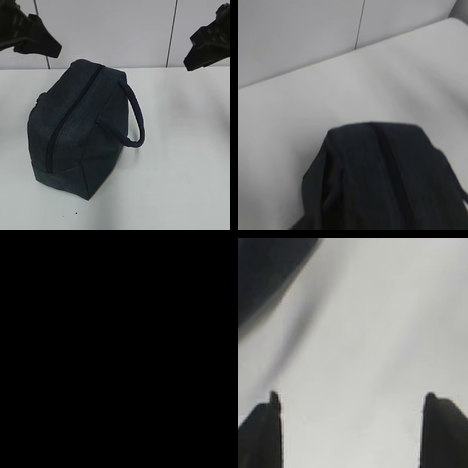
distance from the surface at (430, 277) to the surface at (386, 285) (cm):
3
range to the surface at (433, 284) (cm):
34
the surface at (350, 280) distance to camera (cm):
35
